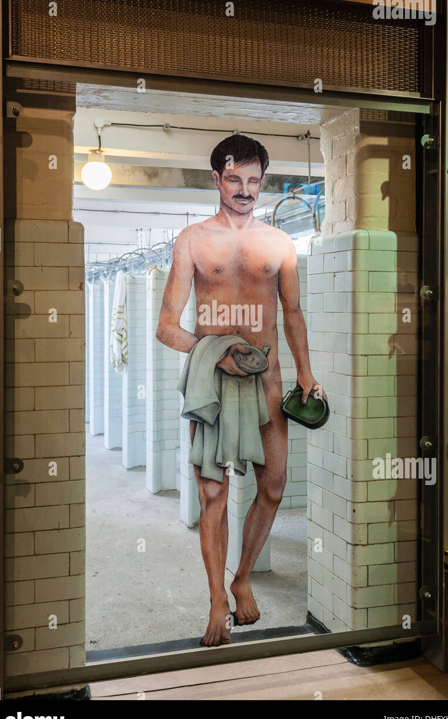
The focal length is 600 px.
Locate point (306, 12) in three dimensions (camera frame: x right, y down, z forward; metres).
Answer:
(0.32, -1.33, 2.25)

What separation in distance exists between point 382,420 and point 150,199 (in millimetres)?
1311

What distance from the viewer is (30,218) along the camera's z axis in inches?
83.2

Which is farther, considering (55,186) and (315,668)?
(315,668)

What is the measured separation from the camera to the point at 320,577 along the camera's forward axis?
258 centimetres

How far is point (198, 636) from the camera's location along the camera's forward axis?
2.33 m

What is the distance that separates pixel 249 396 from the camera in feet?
7.59

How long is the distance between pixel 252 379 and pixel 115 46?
51.2 inches

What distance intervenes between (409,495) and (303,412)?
2.00 ft

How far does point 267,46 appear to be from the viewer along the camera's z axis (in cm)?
222

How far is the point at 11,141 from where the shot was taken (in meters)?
2.07

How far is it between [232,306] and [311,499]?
919mm

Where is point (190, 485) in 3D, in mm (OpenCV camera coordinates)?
(-132, 500, 2385)

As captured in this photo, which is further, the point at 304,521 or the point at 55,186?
the point at 304,521

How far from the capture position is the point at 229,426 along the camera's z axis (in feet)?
7.57

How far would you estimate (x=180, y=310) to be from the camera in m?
2.25

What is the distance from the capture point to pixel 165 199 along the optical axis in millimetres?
2338

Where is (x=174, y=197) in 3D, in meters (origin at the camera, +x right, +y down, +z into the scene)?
(-0.19, -0.63, 2.33)

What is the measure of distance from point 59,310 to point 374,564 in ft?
5.37

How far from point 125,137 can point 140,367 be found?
36.0 inches

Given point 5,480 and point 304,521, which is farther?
point 304,521
